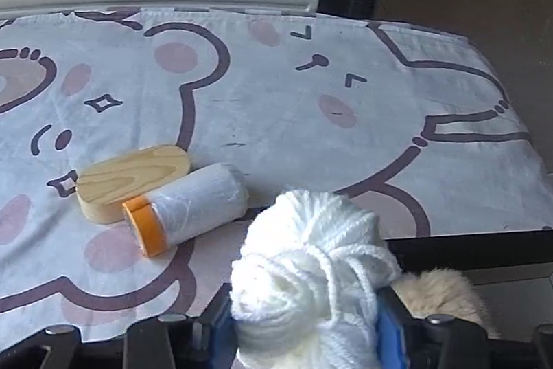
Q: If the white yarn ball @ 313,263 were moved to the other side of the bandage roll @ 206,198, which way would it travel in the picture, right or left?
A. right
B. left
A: B.
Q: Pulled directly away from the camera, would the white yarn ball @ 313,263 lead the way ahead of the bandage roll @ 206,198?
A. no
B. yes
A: A.
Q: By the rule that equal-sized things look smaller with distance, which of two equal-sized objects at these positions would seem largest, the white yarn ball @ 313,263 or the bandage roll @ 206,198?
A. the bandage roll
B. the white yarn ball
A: B.
